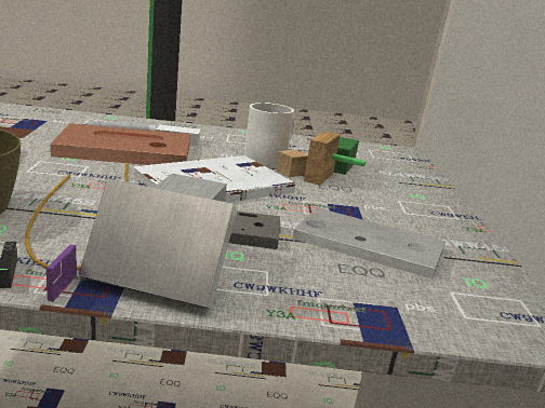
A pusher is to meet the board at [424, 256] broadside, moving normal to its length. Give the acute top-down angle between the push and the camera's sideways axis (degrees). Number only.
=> 71
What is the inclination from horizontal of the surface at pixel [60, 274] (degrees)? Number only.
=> 90
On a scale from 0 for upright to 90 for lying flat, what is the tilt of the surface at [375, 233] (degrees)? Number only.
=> 90
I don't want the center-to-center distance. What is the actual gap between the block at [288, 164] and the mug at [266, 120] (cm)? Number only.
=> 1.1
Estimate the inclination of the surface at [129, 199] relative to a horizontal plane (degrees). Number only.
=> 54
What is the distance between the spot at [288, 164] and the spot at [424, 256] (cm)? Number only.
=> 31.8
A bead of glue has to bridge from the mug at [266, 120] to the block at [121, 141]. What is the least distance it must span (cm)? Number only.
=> 9.6
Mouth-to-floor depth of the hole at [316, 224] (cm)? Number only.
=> 0.7
